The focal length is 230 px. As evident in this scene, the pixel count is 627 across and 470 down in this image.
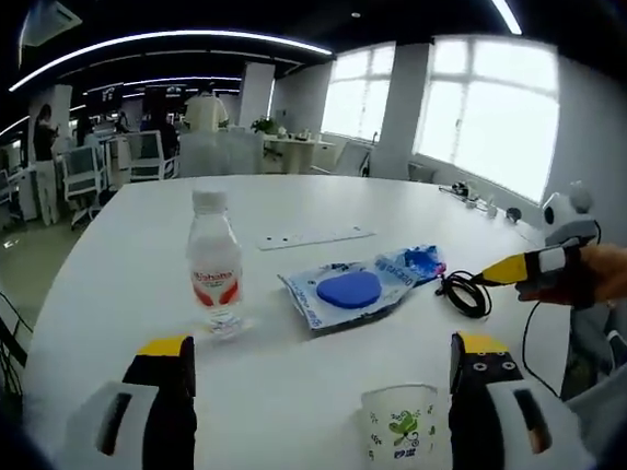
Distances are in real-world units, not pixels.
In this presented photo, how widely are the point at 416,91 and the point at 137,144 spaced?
336.5cm

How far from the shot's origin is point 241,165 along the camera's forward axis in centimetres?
109.5

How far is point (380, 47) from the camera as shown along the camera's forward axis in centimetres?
277.1

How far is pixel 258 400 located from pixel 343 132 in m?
4.364

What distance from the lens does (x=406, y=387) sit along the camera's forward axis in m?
0.149

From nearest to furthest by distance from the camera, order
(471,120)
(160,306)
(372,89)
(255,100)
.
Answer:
(160,306) → (471,120) → (372,89) → (255,100)

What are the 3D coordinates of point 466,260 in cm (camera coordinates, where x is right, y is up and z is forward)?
(39.9, -6.7, 50.5)

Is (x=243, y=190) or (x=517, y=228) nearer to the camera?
(x=243, y=190)

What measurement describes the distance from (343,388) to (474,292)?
1.093 feet

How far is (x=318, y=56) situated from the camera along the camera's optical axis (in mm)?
3964

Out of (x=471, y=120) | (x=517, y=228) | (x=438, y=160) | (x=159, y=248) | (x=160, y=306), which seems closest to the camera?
(x=160, y=306)

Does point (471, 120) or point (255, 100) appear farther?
point (255, 100)

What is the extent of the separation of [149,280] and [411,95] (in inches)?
128.28

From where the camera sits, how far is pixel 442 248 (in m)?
0.549

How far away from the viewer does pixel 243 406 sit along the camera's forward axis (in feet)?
0.554

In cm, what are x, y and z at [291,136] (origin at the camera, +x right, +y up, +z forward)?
(-36.3, 159.6, 348.1)

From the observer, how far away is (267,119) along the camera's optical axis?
130.20 inches

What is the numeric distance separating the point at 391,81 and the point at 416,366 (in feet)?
11.636

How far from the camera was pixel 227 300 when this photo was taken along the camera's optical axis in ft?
0.683

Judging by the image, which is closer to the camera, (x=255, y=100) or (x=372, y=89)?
(x=372, y=89)

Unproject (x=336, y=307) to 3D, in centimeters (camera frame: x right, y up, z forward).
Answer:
(3.1, -10.1, 30.8)

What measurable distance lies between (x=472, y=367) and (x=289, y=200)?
678mm

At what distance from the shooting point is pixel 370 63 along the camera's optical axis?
3060 millimetres
